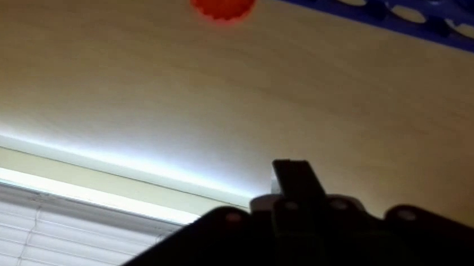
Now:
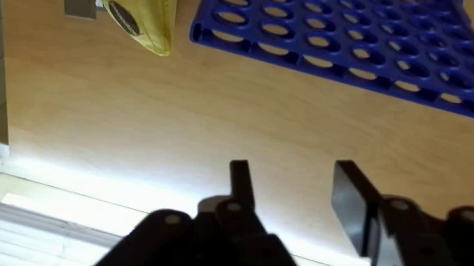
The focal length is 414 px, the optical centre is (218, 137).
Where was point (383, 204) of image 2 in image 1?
on the gripper
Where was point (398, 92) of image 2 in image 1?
[457, 39]
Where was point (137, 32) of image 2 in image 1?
out of view
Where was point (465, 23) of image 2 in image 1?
out of view
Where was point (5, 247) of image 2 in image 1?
out of view
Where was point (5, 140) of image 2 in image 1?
out of view
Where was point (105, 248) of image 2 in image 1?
[83, 221]
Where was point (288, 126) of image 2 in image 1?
[287, 82]
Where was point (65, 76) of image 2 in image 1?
[20, 25]
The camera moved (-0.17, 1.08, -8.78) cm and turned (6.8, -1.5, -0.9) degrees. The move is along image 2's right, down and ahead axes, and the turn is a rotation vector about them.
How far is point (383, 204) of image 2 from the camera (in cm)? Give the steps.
In image 1: it moves with the camera, so can't triangulate
Estimated depth ≈ 12.8 cm
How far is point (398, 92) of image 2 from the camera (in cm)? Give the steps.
In image 1: (457, 39)
Lens distortion: small
Corrected for the turn = (457, 39) rotated by (-6.8, 1.5, 0.9) degrees = (468, 92)
Disparity in x = 468 − 398 = 70 px
Pixels from centre = 468 − 218 = 250 px
Depth = (focal length × move right − pixels from centre × move ahead) / disparity = (414 × (-0.17) − 250 × (-8.78)) / 70 = (-70.38 − (-2195)) / 70 = 2124.62 / 70 = 30.4 cm
